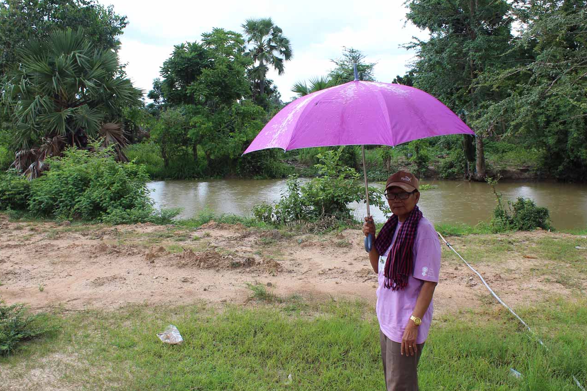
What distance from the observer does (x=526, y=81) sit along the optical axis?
1644cm

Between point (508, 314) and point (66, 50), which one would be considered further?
point (66, 50)

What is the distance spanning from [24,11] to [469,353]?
20748 millimetres

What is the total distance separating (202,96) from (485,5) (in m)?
13.4

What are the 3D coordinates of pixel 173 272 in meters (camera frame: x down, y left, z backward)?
(0.97, 1.51, -5.64)

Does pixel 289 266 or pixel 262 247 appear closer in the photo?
pixel 289 266

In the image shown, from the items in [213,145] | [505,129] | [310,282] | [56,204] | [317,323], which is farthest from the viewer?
[213,145]

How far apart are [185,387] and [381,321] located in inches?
59.8

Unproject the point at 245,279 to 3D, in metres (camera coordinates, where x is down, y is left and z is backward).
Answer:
(1.02, 0.58, -5.37)

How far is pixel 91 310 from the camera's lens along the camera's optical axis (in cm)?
438

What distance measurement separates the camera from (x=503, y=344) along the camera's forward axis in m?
3.31

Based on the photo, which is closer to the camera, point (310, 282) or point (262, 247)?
point (310, 282)

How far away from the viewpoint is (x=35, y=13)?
59.2ft

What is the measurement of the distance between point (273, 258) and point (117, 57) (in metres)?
11.7

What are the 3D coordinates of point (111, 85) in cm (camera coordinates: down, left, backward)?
(-357, 591, -1462)

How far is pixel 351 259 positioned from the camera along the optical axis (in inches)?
247

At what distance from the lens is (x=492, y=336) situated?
3510 mm

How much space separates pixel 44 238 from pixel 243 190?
11.4 m

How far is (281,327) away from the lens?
149 inches

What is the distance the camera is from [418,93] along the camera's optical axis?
2762 mm

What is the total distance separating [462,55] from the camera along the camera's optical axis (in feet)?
58.3

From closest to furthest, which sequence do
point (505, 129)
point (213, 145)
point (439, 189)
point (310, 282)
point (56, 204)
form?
point (310, 282), point (56, 204), point (505, 129), point (439, 189), point (213, 145)

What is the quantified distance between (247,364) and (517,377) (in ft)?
6.19
